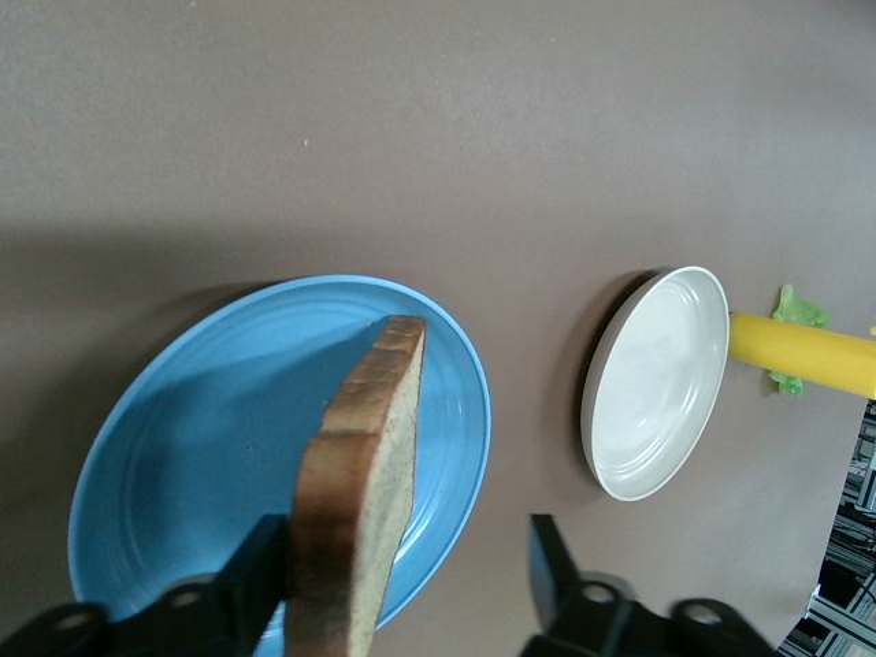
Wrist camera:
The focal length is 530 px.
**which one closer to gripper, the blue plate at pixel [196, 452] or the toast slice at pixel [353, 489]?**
the toast slice

